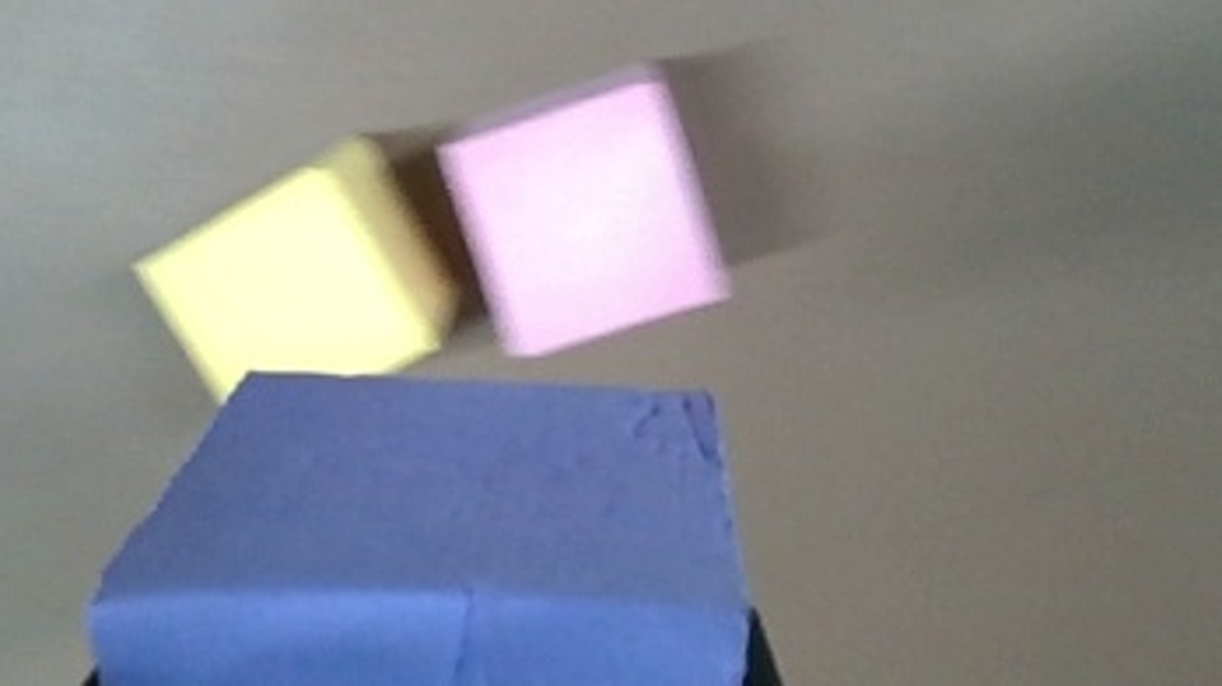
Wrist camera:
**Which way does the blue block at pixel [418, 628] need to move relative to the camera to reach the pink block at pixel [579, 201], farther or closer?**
farther

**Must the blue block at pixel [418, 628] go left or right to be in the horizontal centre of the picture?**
right

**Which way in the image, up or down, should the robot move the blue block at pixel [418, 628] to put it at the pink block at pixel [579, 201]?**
up

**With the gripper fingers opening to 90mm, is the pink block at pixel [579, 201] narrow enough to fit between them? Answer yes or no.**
yes

